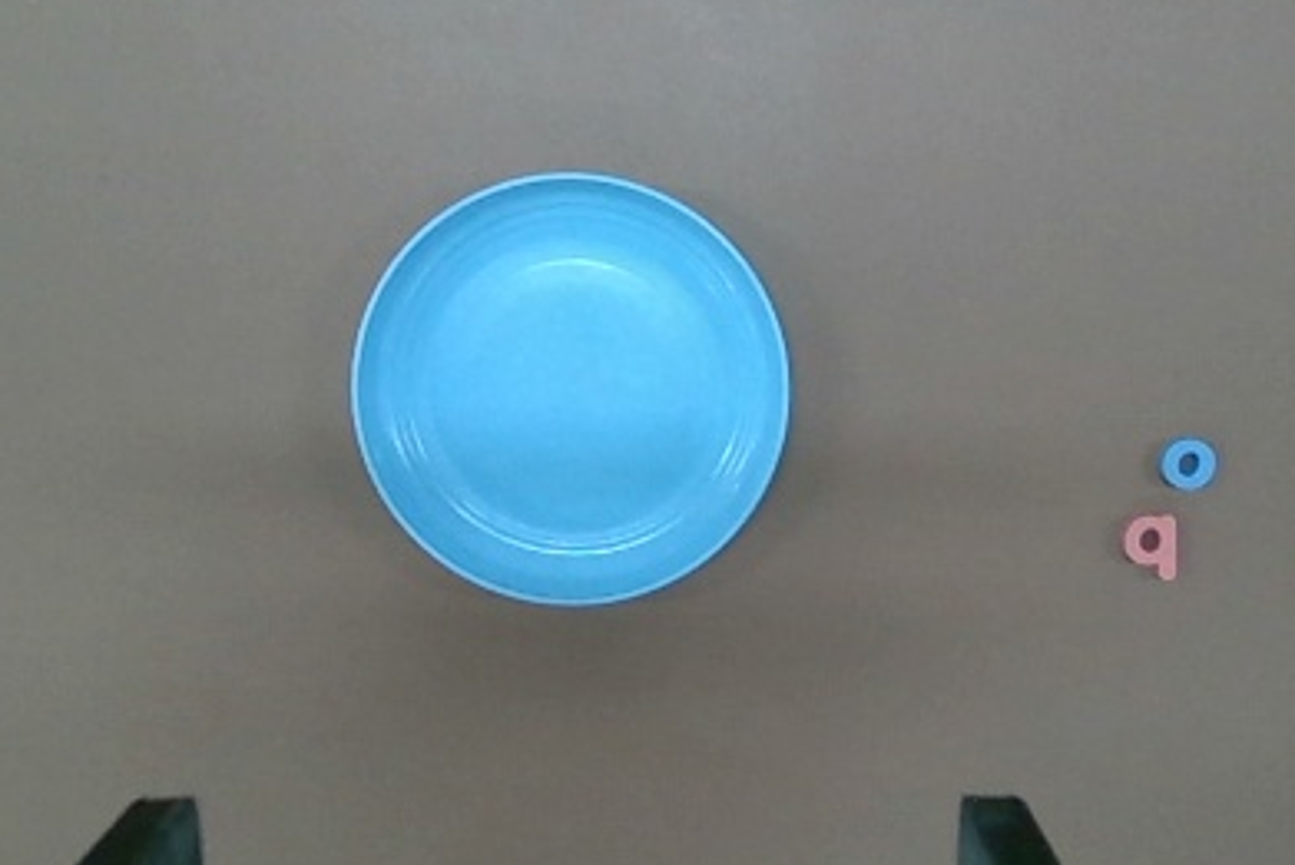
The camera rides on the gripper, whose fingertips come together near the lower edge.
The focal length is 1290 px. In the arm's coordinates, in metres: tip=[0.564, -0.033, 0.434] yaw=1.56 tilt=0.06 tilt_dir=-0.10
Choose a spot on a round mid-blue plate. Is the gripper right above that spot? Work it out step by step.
Round mid-blue plate: pixel (571, 356)
Spot straight below the gripper: (649, 332)
Error right in the image ≈ -0.037 m
Error up in the image ≈ -0.010 m
Image right, in the arm's axes = (cos(yaw), sin(yaw)) = (cos(1.56), sin(1.56)) = (0.011, 1.000)
Image up, in the arm's axes = (-sin(yaw), cos(yaw)) = (-1.000, 0.011)
Move = error right × image right + error up × image up = -0.037 × (0.011, 1.000) + (-0.010) × (-1.000, 0.011) = (0.010, -0.037) m
Goal = tip + move = (0.564, -0.033) + (0.010, -0.037) = (0.574, -0.070) m
Length of the move = √(0.010² + (-0.037)²) = 0.038 m
Lined up (within 0.02 m)? 0.038 ≥ 0.02, so no
